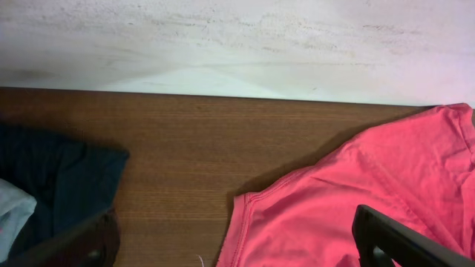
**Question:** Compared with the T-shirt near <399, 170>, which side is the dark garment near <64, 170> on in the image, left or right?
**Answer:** Left.

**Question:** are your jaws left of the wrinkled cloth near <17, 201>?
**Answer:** Nope.

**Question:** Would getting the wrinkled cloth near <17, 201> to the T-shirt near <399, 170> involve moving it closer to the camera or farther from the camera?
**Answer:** Farther.

